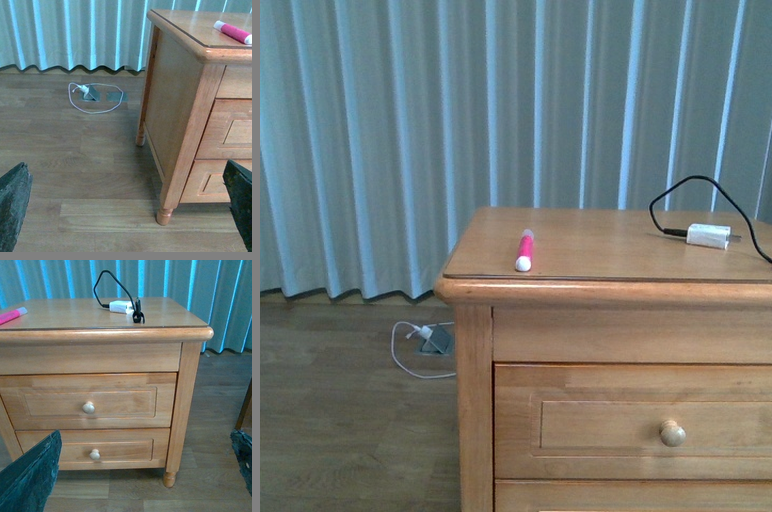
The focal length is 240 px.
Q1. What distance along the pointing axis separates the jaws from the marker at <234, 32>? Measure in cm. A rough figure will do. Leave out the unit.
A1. 36

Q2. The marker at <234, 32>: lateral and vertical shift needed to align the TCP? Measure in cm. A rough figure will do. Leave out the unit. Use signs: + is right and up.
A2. [22, 0]

